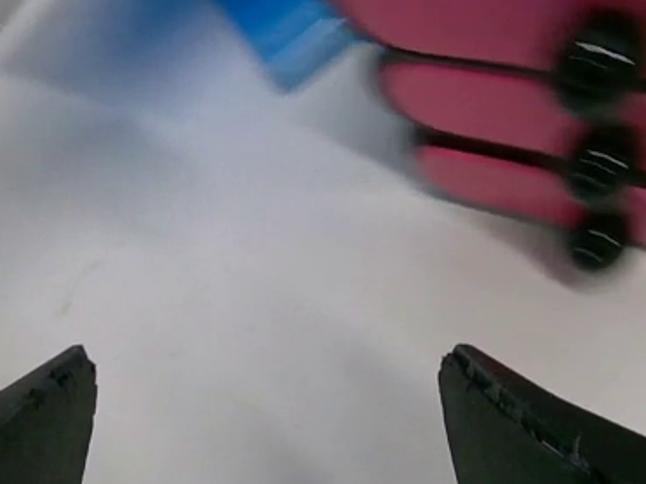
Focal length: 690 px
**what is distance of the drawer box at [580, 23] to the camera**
approx. 7.6 in

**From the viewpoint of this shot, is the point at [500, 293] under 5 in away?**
no

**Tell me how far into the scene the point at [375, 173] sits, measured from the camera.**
approx. 15.1 in

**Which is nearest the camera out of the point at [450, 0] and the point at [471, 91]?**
the point at [450, 0]

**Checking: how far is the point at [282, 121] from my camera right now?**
approx. 16.6 in

